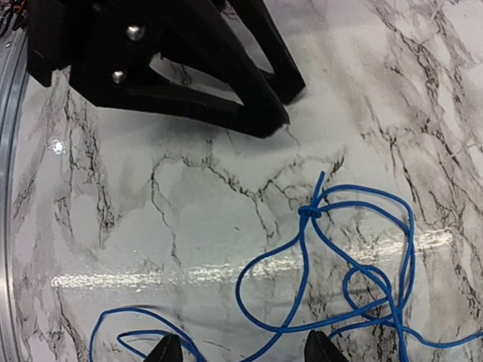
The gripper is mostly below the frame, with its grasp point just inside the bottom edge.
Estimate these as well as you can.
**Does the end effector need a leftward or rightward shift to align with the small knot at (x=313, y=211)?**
right

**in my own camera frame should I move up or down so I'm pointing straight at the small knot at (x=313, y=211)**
up

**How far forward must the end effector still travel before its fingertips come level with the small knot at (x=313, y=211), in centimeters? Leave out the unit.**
5.2

